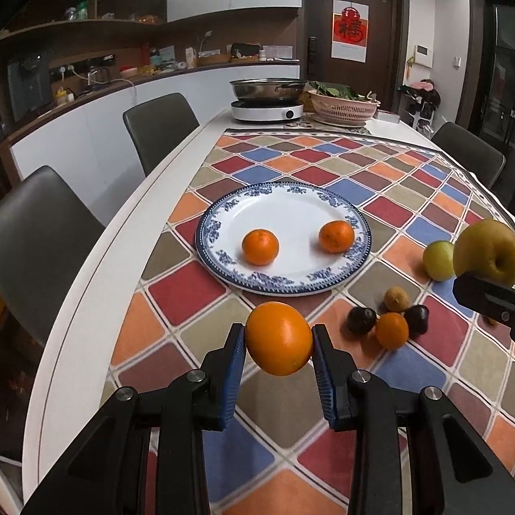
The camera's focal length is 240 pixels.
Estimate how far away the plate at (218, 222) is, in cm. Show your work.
True size ≈ 21.8 cm
Opposite edges: (195, 238), (372, 238)
Size in the image = 372 - 195 = 177 px
Depth = focal length × true size / size in the image = 240 × 21.8 / 177 = 29.6 cm
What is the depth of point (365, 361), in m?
0.195
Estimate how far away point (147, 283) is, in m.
0.252
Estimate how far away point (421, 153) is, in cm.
59.4
